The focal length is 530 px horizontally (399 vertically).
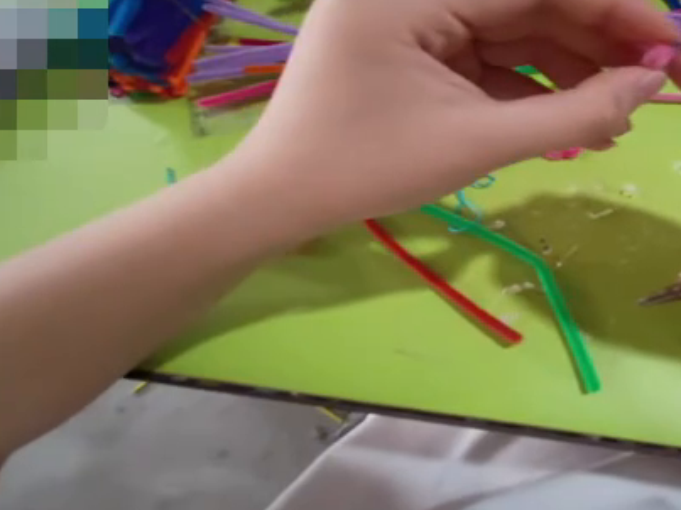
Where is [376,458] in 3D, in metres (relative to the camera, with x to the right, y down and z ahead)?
(0.028, 0.167, 0.361)

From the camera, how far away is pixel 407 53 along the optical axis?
11.5 cm

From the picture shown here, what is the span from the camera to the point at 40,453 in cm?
115.0

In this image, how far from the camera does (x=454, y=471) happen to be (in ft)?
1.10

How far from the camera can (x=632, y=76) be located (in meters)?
0.11

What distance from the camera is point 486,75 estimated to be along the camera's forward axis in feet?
0.50

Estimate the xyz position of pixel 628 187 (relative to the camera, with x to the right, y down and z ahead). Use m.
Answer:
(0.144, -0.045, 0.240)

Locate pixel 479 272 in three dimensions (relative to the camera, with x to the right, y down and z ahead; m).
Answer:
(0.063, 0.011, 0.242)

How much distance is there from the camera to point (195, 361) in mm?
268

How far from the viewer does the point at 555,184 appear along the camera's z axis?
25.6 centimetres

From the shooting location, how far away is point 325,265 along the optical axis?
26.9 centimetres

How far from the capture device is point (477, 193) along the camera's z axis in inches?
10.50
